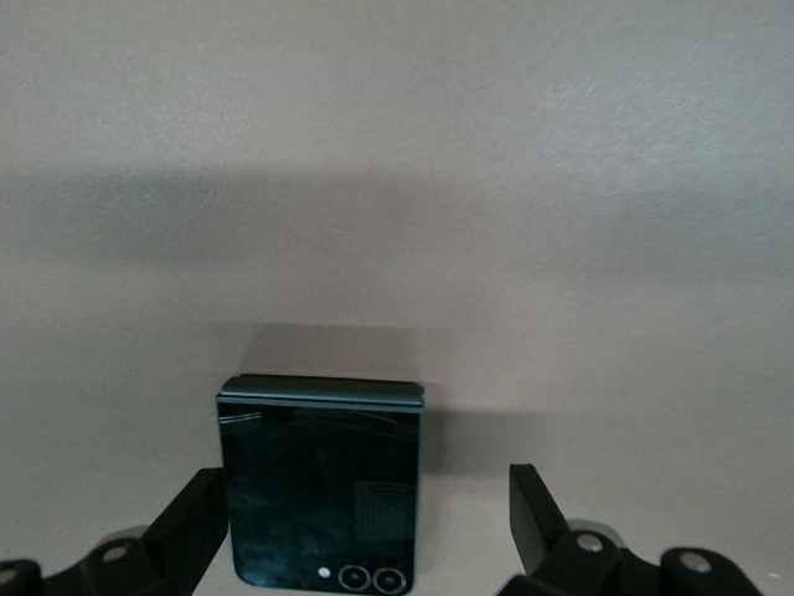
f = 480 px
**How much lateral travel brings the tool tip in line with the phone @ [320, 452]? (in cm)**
The off-center distance of the phone @ [320, 452] from the gripper centerline is 1.6 cm to the left.

